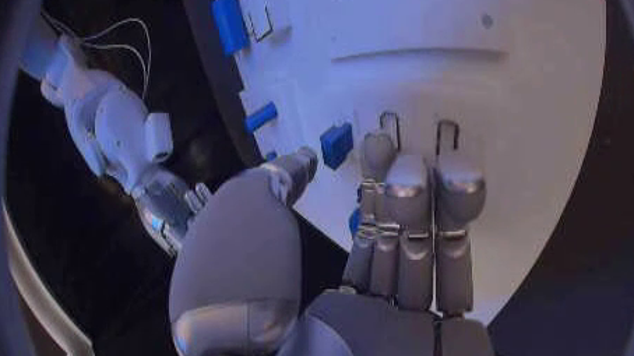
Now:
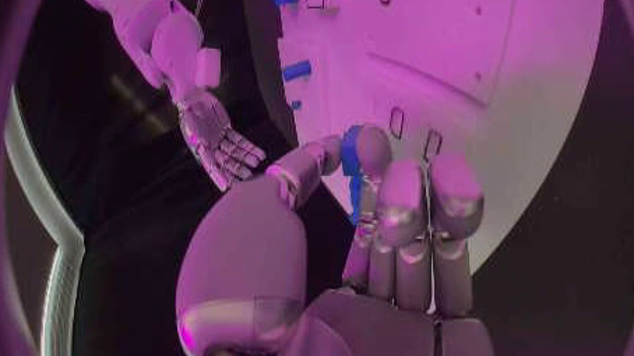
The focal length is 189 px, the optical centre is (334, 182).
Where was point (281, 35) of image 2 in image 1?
[242, 88]
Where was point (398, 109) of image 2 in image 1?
[389, 113]
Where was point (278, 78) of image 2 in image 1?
[251, 138]
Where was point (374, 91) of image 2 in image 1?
[353, 103]
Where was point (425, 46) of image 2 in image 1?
[403, 14]
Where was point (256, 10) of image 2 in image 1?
[215, 72]
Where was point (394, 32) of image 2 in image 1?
[360, 18]
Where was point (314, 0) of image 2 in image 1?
[262, 29]
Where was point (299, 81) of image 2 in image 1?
[266, 129]
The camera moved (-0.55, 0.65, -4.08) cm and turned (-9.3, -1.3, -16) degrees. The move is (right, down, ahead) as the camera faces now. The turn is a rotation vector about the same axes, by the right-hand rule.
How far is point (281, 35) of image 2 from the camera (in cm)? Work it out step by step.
Match in image 1: (242, 88)
Lens distortion: too large to triangulate
Estimated depth ≈ 30.6 cm
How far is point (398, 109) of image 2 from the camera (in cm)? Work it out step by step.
Match in image 1: (389, 113)
Lens distortion: too large to triangulate
Estimated depth ≈ 14.9 cm
